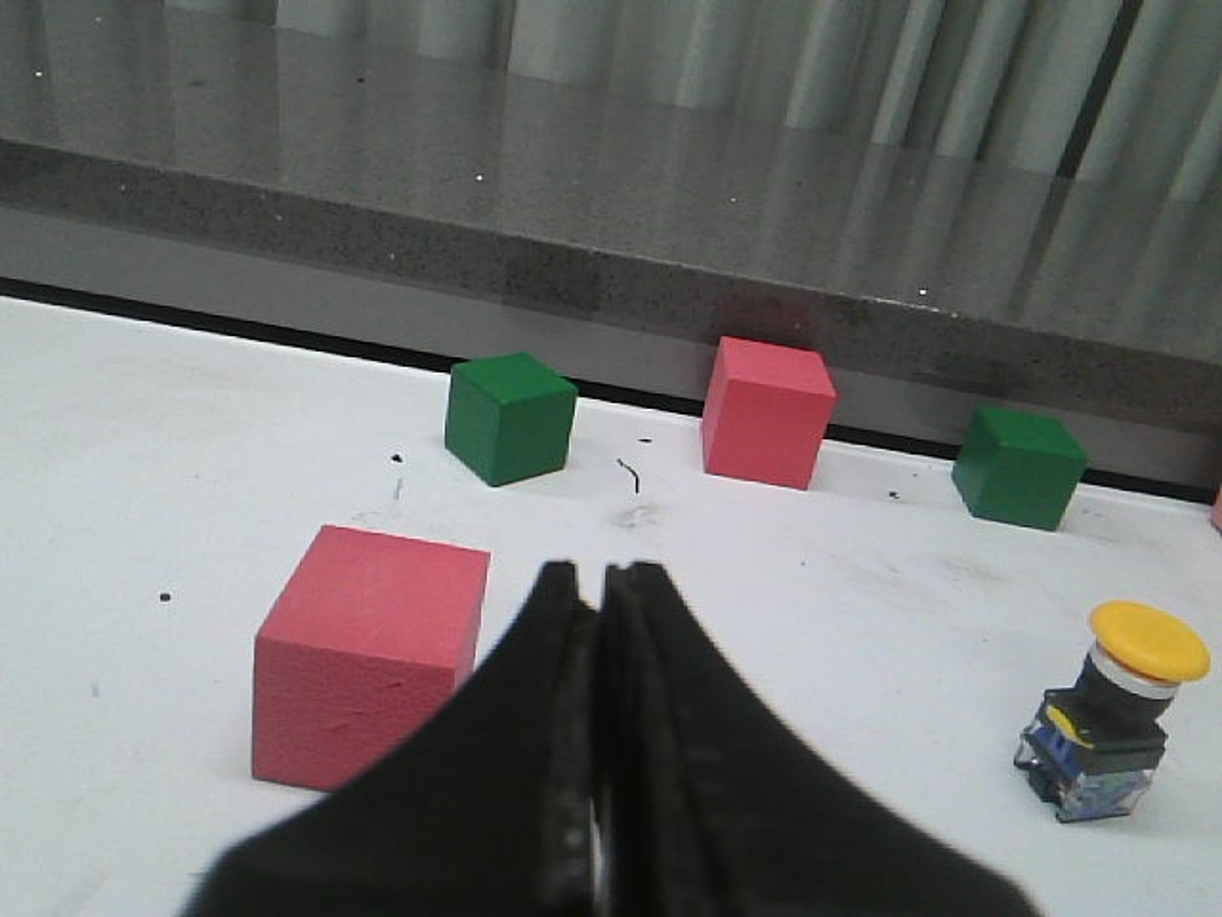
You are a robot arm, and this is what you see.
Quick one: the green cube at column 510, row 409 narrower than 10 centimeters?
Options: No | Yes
Yes
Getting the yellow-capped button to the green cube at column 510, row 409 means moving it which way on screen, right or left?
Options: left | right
left
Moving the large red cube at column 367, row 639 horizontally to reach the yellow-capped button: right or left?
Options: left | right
right
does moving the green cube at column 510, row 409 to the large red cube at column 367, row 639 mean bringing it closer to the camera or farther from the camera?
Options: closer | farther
closer
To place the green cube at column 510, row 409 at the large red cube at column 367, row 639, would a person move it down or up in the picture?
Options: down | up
down
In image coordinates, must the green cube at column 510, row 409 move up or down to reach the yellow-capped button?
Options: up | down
down
